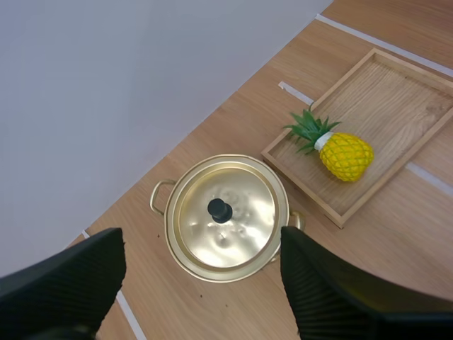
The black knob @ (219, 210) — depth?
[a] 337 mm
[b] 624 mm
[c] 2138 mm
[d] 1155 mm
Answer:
a
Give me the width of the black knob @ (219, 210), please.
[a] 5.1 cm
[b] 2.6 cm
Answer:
b
